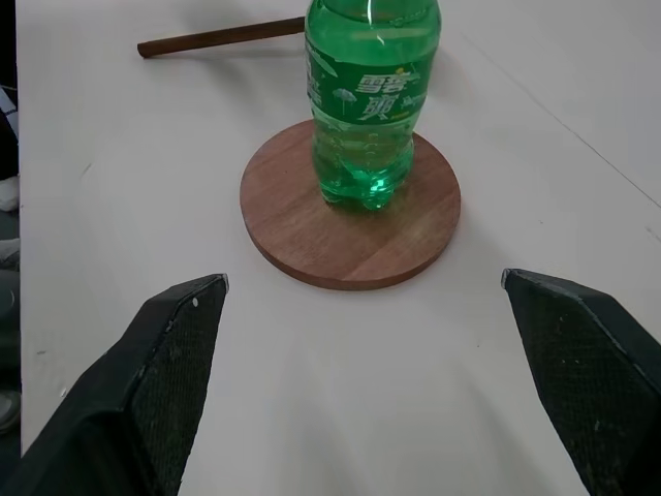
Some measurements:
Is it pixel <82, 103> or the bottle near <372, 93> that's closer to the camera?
The bottle near <372, 93>
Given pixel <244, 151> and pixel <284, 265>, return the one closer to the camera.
Pixel <284, 265>
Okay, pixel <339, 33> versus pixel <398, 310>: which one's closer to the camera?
Pixel <339, 33>
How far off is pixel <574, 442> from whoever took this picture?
0.074 m
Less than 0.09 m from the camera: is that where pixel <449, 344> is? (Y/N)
N
